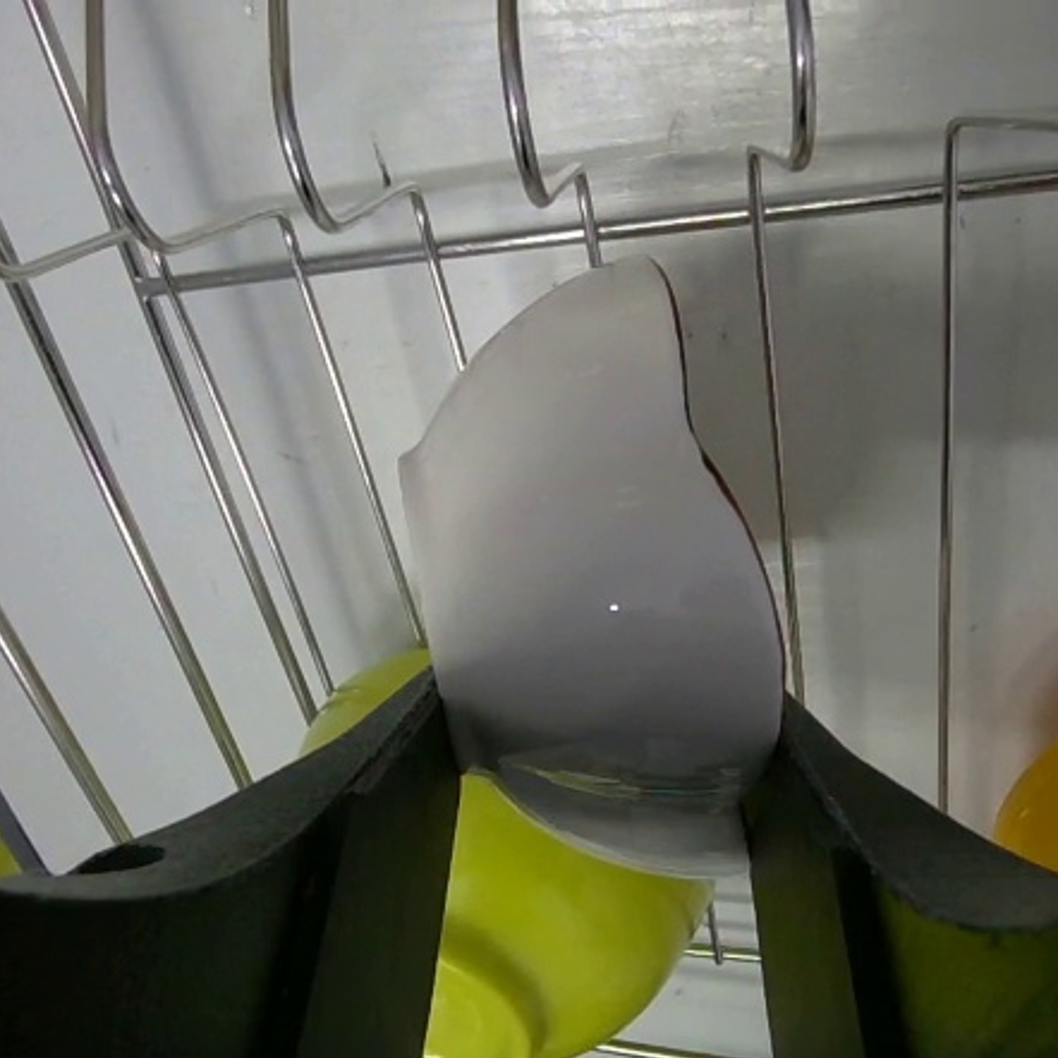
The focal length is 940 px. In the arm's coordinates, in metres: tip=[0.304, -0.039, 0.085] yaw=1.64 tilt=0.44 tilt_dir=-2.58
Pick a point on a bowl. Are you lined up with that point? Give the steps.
Bowl: pixel (599, 616)
Where the gripper would land: (610, 691)
Gap right in the image ≈ 0.005 m
Gap up in the image ≈ 0.026 m
Image right, in the arm's axes = (cos(yaw), sin(yaw)) = (cos(1.64), sin(1.64)) = (-0.069, 0.998)
Image up, in the arm's axes = (-sin(yaw), cos(yaw)) = (-0.998, -0.069)
Move = gap right × image right + gap up × image up = 0.005 × (-0.069, 0.998) + 0.026 × (-0.998, -0.069) = (-0.026, 0.003) m
New position = tip + move = (0.304, -0.039) + (-0.026, 0.003) = (0.278, -0.036) m
Distance to move = √((-0.026)² + 0.003²) = 0.026 m
Lined up (within 0.02 m)? 0.026 ≥ 0.02, so no
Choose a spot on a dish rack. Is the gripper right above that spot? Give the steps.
Dish rack: pixel (163, 288)
Where the gripper would land: (610, 691)
Gap right in the image ≈ -0.111 m
Gap up in the image ≈ 0.048 m
Image right, in the arm's axes = (cos(yaw), sin(yaw)) = (cos(1.64), sin(1.64)) = (-0.069, 0.998)
Image up, in the arm's axes = (-sin(yaw), cos(yaw)) = (-0.998, -0.069)
Move = gap right × image right + gap up × image up = -0.111 × (-0.069, 0.998) + 0.048 × (-0.998, -0.069) = (-0.040, -0.114) m
New position = tip + move = (0.304, -0.039) + (-0.040, -0.114) = (0.264, -0.153) m
Distance to move = √((-0.040)² + (-0.114)²) = 0.121 m
Lined up (within 0.02 m)? 0.121 ≥ 0.02, so no
